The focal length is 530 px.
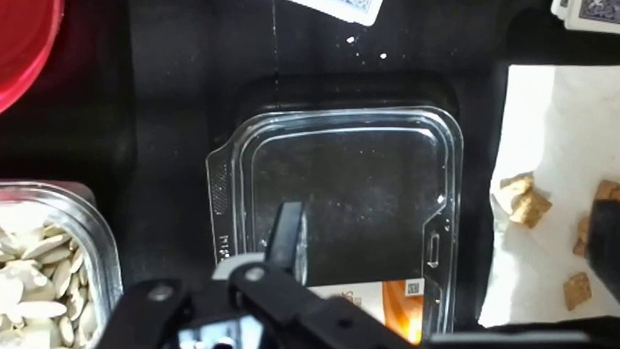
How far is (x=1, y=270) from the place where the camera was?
0.228 metres

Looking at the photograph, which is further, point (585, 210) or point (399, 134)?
point (585, 210)

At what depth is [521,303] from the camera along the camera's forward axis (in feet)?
1.080

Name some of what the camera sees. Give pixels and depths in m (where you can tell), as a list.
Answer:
- black table (174,74): 0.262 m
- clear container (107,260)
- clear lid (355,193)

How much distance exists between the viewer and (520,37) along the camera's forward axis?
0.891ft

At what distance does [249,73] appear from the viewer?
265 mm

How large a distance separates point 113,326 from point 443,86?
22.0 centimetres

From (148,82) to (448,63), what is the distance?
0.500ft

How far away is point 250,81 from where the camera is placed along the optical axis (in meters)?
0.266

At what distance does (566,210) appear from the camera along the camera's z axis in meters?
0.309

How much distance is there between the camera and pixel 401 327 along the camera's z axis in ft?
1.068

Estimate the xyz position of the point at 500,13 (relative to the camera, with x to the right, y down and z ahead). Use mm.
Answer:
(100, -84, 267)

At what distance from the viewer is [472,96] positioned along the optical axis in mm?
281

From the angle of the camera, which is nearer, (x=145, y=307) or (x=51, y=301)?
(x=145, y=307)

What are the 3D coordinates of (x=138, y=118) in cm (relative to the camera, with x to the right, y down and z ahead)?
(-8.4, -2.8, 26.7)

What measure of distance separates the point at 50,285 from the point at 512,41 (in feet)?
0.820

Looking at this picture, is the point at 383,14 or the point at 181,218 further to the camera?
the point at 181,218

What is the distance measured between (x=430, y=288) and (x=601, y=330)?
131 mm
